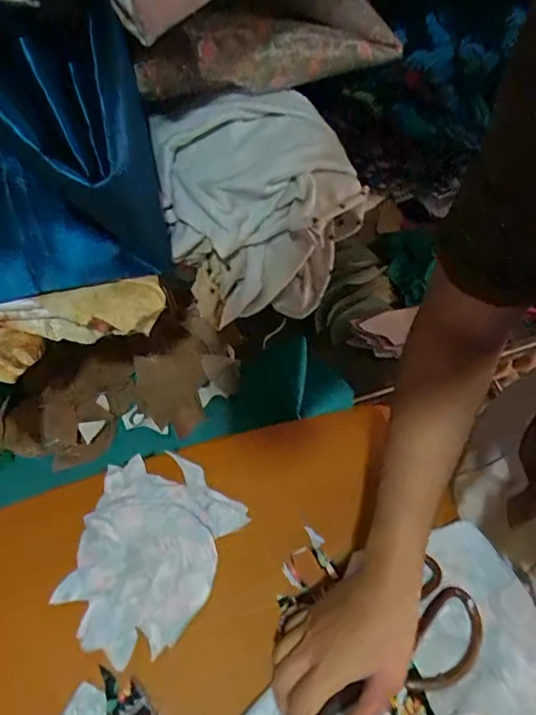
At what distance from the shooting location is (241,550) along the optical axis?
488mm

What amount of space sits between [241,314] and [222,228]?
9.2cm

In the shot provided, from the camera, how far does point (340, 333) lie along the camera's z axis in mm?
717

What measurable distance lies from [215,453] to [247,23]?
0.404 meters

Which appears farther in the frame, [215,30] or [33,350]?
[33,350]

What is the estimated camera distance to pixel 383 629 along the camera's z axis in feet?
1.158

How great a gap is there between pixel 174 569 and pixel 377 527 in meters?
0.204

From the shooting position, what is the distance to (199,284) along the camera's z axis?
500 millimetres

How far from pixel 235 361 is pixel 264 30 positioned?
38.5cm

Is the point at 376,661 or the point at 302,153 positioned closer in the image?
the point at 376,661

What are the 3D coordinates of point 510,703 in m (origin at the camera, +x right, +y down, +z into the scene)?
(0.184, 0.262, 0.384)

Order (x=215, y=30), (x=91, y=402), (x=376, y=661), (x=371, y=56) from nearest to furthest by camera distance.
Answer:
1. (x=376, y=661)
2. (x=215, y=30)
3. (x=371, y=56)
4. (x=91, y=402)

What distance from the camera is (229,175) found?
17.24 inches

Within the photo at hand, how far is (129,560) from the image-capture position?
0.479 m

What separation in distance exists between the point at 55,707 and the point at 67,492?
18.5cm

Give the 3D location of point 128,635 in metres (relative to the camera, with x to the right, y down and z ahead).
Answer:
(-0.123, 0.245, 0.448)

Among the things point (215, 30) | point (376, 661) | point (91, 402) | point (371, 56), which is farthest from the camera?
point (91, 402)

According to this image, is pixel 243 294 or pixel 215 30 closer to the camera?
pixel 215 30

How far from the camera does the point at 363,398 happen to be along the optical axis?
681 mm

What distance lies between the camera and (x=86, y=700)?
1.375 feet

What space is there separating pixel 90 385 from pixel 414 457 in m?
0.464

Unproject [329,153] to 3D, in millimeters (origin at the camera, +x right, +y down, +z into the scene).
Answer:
(54, -180, 447)

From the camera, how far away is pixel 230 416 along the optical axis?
674 millimetres
